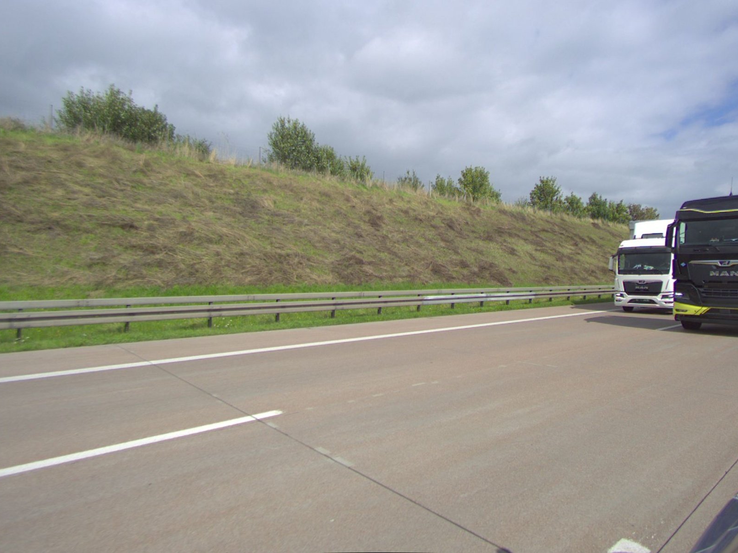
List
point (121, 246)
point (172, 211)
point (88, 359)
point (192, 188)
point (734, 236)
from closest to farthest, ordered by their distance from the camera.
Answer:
1. point (88, 359)
2. point (734, 236)
3. point (121, 246)
4. point (172, 211)
5. point (192, 188)

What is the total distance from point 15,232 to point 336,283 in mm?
11282

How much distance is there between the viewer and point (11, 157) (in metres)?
18.5

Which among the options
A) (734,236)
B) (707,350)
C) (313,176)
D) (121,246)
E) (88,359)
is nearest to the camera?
(88,359)

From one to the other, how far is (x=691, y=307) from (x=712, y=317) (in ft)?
1.73

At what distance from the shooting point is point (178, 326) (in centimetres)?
1223

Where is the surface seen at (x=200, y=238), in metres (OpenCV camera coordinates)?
(-6.86, -1.50, 18.88)

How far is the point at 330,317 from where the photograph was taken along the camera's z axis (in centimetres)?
1457

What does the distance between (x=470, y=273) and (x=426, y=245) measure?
3209mm

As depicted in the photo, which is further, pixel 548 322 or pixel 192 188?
pixel 192 188

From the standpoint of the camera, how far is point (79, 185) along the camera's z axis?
18.7m

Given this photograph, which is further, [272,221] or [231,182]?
[231,182]

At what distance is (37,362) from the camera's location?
7.87m

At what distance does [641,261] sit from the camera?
1941cm

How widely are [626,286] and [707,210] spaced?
7.55m

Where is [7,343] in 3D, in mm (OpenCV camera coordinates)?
(-7251, 1291, 9376)

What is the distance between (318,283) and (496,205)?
29.3 metres

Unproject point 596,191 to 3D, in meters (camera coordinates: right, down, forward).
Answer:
(35.21, -12.77, 69.92)

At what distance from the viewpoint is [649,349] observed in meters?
9.05

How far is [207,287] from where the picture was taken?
1622 centimetres

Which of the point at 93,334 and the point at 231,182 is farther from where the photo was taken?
the point at 231,182

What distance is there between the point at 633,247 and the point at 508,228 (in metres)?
20.4

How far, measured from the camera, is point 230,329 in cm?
1204
